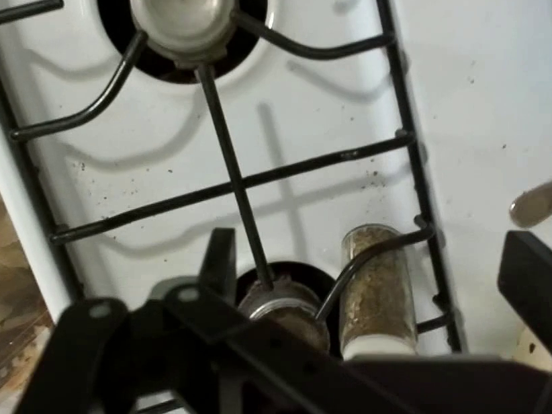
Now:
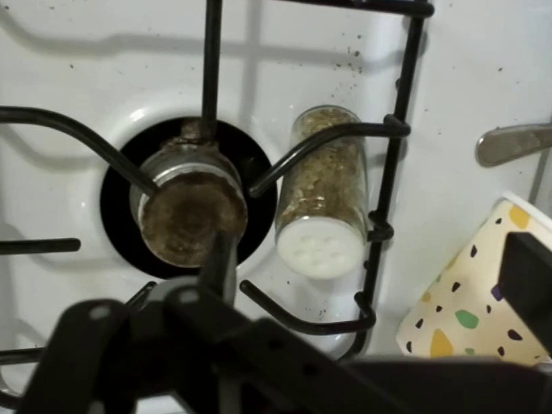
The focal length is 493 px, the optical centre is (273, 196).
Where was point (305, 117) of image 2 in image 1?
[347, 240]
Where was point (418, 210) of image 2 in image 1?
[478, 283]
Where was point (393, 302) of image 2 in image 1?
hidden
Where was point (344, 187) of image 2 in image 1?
[387, 300]
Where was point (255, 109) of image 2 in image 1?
[307, 244]
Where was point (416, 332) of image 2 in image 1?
hidden
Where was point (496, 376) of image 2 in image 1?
on the gripper
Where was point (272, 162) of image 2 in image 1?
[336, 279]
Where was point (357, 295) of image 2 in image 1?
hidden
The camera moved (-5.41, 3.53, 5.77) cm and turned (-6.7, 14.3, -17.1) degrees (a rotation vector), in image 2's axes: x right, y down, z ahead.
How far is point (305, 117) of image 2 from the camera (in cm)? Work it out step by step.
In image 1: (347, 240)
Lens distortion: small
With the camera's turn undone = (347, 240) rotated by (6.7, -14.3, 17.1) degrees = (217, 184)
Shift in x = 217 - 305 = -88 px
Pixels from centre = 217 - 273 = -56 px
Depth = (focal length · move right - pixels from centre · move ahead) / shift = (493 · (-5.41) - (-56) · 5.77) / (-88) = (-2667.13 - (-323.12)) / (-88) = -2344.01 / (-88) = 26.6 cm
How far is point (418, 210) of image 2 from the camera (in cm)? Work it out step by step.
In image 1: (478, 283)
Lens distortion: small
With the camera's turn undone = (478, 283) rotated by (6.7, -14.3, 17.1) degrees = (321, 256)
Shift in x = 321 - 418 = -97 px
Pixels from centre = 321 - 273 = 48 px
Depth = (focal length · move right - pixels from centre · move ahead) / shift = (493 · (-5.41) - 48 · 5.77) / (-97) = (-2667.13 - 276.96) / (-97) = -2944.09 / (-97) = 30.4 cm
